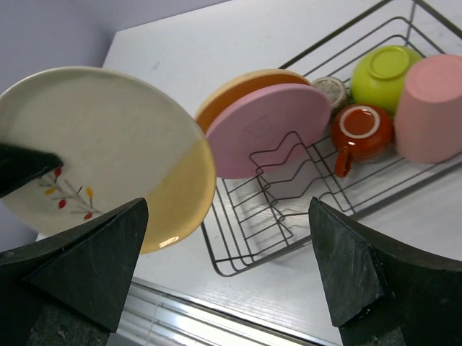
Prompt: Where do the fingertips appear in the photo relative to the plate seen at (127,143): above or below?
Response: below

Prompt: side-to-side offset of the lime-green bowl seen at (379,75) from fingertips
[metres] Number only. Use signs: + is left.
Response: -0.202

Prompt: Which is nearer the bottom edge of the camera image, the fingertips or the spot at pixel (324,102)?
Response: the fingertips

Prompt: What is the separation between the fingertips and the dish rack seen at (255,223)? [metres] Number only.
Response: 0.350

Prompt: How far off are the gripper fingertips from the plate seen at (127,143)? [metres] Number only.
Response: 0.150

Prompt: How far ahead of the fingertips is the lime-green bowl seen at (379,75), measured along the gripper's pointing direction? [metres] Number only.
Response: 0.275

